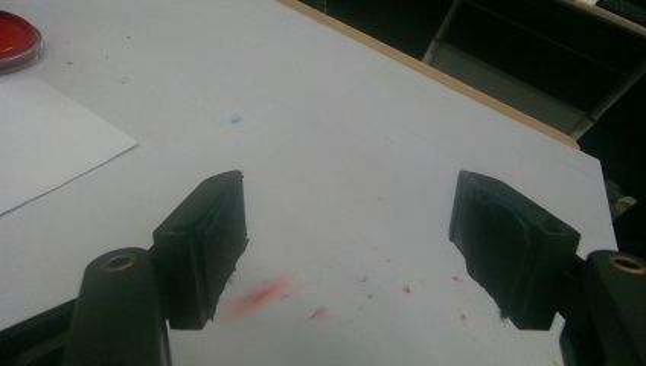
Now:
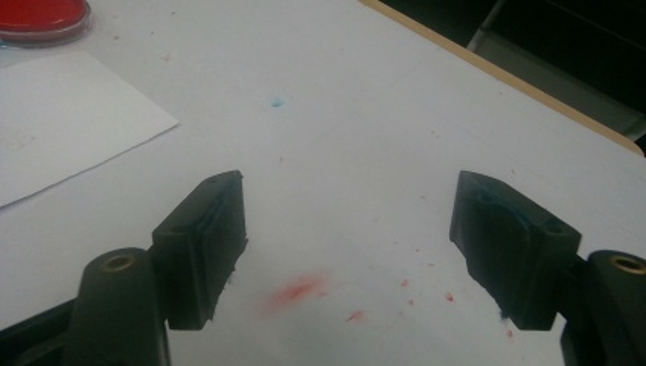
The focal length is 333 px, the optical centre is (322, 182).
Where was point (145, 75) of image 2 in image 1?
[102, 99]
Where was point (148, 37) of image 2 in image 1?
[104, 61]
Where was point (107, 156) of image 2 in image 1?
[65, 179]
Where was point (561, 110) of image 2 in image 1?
[505, 112]
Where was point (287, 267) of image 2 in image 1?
[250, 273]
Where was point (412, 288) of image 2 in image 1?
[371, 284]
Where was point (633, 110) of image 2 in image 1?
[575, 109]
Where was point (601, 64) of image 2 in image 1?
[544, 69]
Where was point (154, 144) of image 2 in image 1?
[113, 165]
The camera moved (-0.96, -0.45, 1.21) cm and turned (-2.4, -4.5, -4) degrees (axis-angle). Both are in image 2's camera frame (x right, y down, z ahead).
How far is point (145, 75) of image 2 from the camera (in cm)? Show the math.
Same point in image 1: (102, 99)
Lens distortion: small
With the camera's turn undone = (102, 99) rotated by (2.4, 4.5, 4) degrees = (142, 74)
Shift in x = 142 - 145 = -3 px, too small to triangulate
Depth by eye ~ 23.9 cm
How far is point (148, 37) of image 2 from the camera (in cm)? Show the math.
Same point in image 1: (104, 61)
Lens distortion: small
With the camera's turn undone = (104, 61) rotated by (2.4, 4.5, 4) degrees = (145, 37)
Shift in x = 145 - 148 = -3 px, too small to triangulate
Depth by eye ~ 27.1 cm
